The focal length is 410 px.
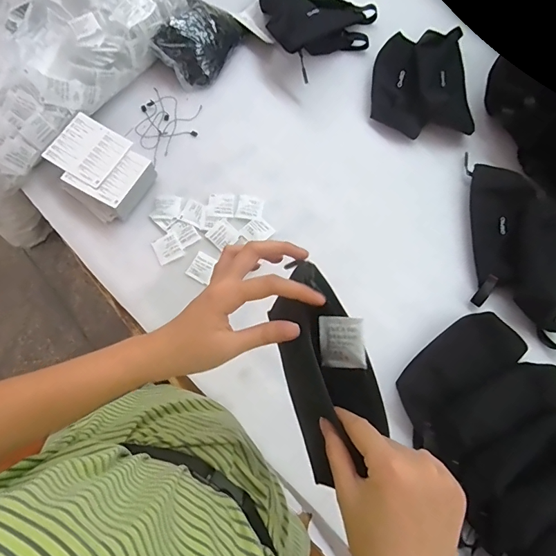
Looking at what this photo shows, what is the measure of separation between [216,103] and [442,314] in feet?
1.631

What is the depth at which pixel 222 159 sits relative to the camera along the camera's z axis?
658 millimetres

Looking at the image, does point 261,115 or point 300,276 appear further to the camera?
point 261,115

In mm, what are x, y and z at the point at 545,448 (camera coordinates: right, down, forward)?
(327, 208, 496)

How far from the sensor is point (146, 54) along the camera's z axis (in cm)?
66.2

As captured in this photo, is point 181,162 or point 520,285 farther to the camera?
point 181,162

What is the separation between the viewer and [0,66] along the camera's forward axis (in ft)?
1.901

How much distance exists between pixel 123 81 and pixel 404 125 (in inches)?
18.21

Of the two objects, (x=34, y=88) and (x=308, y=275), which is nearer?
(x=308, y=275)

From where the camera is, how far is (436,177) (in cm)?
64.4

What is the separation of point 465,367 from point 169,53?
65.7 cm

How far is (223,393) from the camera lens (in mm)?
552

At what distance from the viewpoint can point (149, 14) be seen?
63.9 centimetres

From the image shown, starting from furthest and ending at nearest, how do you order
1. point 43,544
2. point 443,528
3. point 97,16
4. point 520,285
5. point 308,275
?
point 97,16, point 520,285, point 308,275, point 443,528, point 43,544

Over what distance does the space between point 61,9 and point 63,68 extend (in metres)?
0.116

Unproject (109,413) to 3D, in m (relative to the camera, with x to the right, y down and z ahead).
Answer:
(-0.189, 0.152, 0.456)

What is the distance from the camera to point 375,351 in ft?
1.850

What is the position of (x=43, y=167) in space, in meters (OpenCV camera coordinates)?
(-0.364, -0.171, 0.632)

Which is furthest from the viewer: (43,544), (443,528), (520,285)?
(520,285)

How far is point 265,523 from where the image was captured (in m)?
0.374

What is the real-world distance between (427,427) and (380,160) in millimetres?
409

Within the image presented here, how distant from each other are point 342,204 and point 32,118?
1.569 feet

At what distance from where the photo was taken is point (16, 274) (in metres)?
1.432
